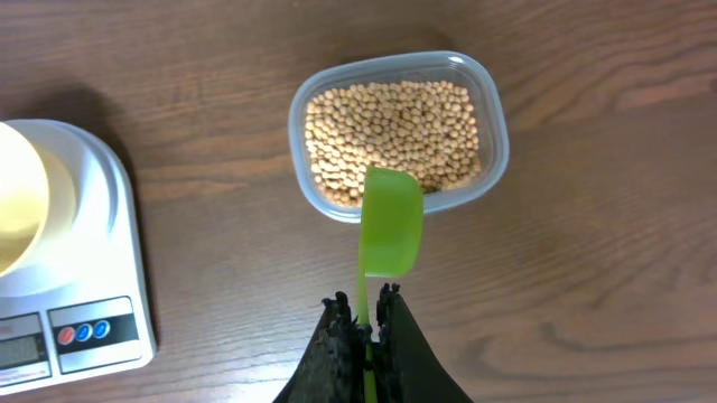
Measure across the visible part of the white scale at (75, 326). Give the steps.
Actual size: about 21.0 cm
Edge pixels: (77, 128), (77, 380)
Apparent size = 380 - 128 = 252 px
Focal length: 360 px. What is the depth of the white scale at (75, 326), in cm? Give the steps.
Depth = focal length * actual size / apparent size = 360 * 21.0 / 252 = 30.0 cm
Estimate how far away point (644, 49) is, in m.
0.367
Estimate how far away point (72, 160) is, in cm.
29.0
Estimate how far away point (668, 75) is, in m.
0.366
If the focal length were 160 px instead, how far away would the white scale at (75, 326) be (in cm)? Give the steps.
Depth = focal length * actual size / apparent size = 160 * 21.0 / 252 = 13.3 cm
